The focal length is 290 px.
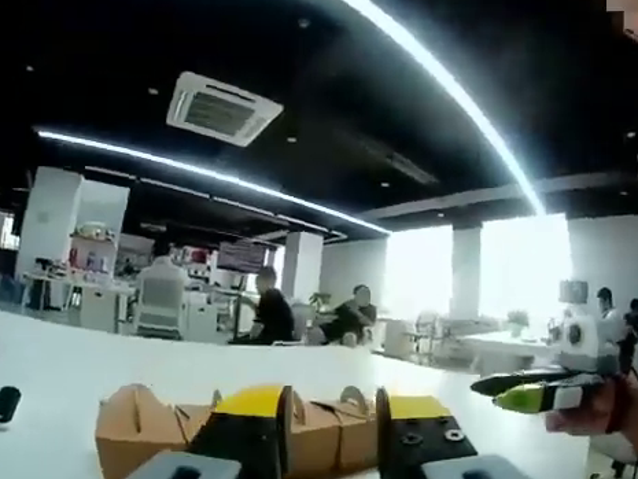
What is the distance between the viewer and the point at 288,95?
2.408m

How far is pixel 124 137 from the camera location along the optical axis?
2962mm

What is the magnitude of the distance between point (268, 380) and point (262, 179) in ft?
12.512

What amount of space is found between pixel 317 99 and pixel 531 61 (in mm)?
1909

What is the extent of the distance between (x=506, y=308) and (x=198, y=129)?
14.967 feet

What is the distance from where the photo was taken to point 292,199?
4.557 metres

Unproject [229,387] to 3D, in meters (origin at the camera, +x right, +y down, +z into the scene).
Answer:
(-0.209, 0.339, 0.582)

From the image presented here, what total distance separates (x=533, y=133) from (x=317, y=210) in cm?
360.5

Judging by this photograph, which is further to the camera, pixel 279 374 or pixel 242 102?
pixel 242 102

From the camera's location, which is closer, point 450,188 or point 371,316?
point 371,316

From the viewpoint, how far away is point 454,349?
3.586 meters

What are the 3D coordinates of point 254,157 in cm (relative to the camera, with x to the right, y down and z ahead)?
(-83.4, -106.9, 357.8)

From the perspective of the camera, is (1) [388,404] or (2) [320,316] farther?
(2) [320,316]

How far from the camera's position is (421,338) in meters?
3.983

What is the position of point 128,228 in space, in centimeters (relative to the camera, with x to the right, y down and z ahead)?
(-379.9, -27.0, 485.3)

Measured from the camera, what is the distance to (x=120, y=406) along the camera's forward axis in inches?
8.05

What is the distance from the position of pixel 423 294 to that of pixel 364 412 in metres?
4.613

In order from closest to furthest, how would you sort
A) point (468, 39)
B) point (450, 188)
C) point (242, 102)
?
point (468, 39)
point (242, 102)
point (450, 188)

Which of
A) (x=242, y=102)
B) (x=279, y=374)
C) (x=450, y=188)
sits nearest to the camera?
(x=279, y=374)

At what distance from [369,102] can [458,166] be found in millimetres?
1583

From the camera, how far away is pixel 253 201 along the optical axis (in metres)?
4.962

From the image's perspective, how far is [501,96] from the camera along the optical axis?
1915mm

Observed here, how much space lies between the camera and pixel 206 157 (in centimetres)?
358.4
